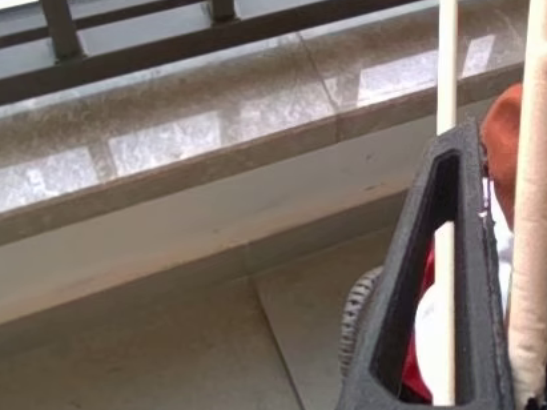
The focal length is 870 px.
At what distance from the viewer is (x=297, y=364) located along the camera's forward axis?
3.178 feet

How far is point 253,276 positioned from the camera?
39.92 inches

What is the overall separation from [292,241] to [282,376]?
0.149 metres

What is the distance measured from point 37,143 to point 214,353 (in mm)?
319

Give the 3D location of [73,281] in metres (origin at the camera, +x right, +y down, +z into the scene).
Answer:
(-0.191, 0.075, 0.900)

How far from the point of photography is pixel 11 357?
0.964m

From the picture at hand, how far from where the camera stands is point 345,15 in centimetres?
79.1

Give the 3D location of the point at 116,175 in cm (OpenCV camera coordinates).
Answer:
(-12.8, -2.6, 76.3)

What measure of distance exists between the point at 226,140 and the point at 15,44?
0.187m

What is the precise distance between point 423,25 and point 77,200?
359mm

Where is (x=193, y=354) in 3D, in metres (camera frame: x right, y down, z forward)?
(-0.082, 0.162, 0.969)

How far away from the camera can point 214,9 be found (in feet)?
2.380

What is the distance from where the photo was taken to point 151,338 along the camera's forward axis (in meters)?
0.976

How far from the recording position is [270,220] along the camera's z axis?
935mm

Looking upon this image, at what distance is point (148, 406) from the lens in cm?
94.4

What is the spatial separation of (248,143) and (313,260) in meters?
0.279

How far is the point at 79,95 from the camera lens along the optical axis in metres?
0.793

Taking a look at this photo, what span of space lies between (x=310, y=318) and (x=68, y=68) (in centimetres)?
41.0
